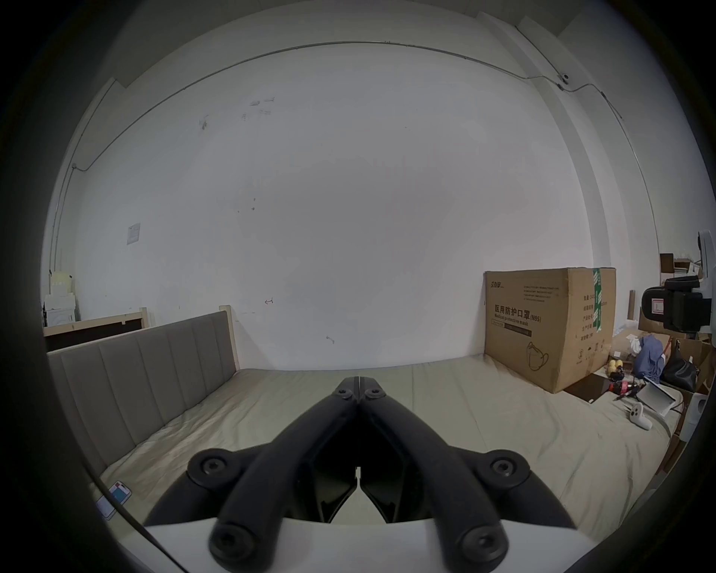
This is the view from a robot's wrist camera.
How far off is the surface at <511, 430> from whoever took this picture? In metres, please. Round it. 0.44 metres
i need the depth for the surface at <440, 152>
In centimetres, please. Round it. 109 centimetres
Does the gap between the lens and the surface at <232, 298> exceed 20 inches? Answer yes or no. yes
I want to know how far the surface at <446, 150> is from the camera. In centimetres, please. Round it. 109 centimetres
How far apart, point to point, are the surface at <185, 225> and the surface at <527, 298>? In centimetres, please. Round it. 202 centimetres
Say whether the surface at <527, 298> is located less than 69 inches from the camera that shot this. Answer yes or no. yes
